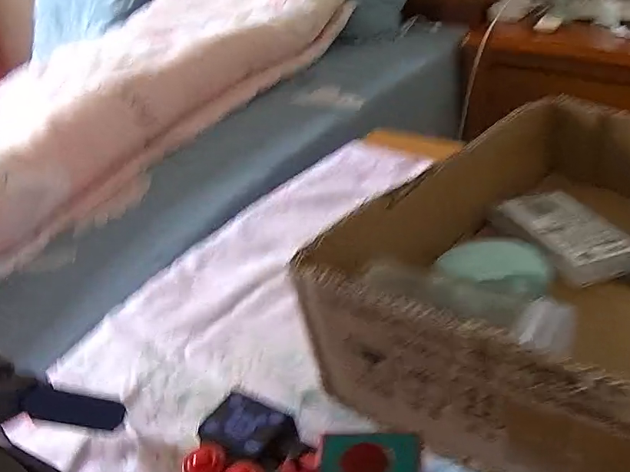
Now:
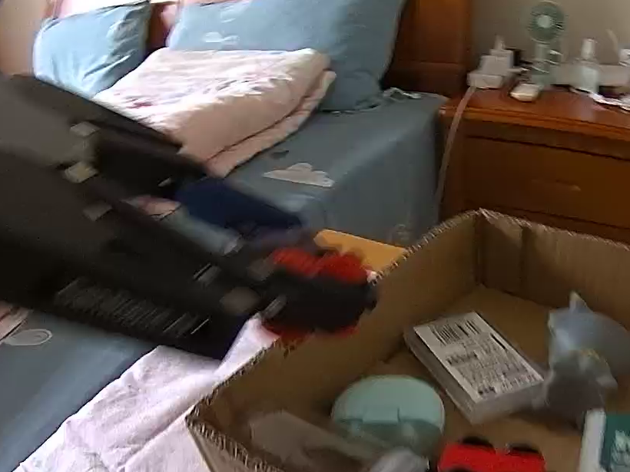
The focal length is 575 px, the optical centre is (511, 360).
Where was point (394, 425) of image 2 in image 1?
[505, 282]
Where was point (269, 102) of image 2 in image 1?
[291, 30]
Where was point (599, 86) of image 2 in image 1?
[621, 21]
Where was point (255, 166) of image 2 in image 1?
[280, 92]
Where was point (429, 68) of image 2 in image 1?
[450, 0]
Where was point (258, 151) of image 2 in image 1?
[282, 78]
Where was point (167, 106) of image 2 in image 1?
[187, 36]
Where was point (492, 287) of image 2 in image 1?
[565, 175]
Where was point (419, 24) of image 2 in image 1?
out of view
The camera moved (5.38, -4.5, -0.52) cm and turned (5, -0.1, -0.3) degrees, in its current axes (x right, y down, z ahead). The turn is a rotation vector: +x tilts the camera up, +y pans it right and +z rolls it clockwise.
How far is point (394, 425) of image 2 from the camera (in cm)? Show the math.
Match in image 1: (505, 282)
Lens distortion: small
Corrected for the turn = (505, 282) rotated by (-5, 0.1, 0.3) degrees = (506, 333)
Parallax in x = 506 - 394 = 112 px
Pixels from centre = 506 - 511 = -5 px
Depth = (focal length * move right - pixels from centre * move ahead) / parallax = (575 * 5.38 - (-5) * (-0.52)) / 112 = (3093.5 - 2.6) / 112 = 3090.9 / 112 = 27.6 cm
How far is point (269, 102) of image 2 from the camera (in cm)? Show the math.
Match in image 1: (291, 30)
Lens distortion: too large to triangulate
Depth by eye ~ 89.3 cm
